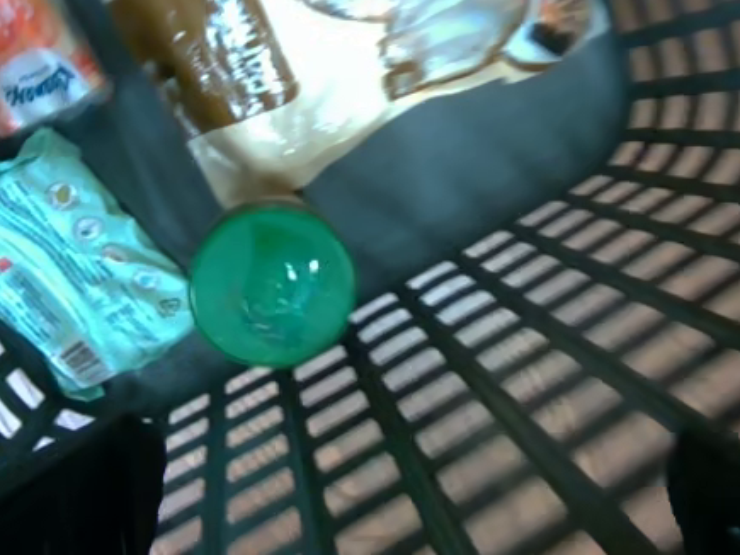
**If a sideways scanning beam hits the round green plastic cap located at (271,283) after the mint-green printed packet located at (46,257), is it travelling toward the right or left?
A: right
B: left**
A: right

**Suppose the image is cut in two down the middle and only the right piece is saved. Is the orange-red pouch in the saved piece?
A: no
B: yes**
A: no

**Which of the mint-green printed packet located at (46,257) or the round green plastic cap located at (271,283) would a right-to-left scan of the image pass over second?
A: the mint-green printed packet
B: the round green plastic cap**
A: the mint-green printed packet

